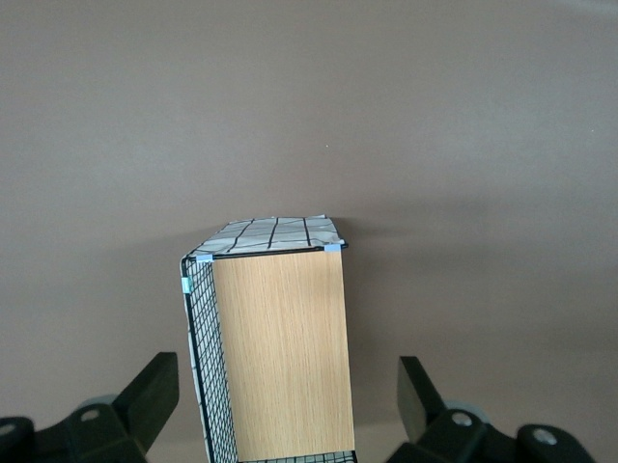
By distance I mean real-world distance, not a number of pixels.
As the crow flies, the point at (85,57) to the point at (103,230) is 24.4 cm.
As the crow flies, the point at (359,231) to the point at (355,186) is 6.8 cm.
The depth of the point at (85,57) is 52.1 cm.
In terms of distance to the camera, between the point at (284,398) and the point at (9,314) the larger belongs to the point at (9,314).
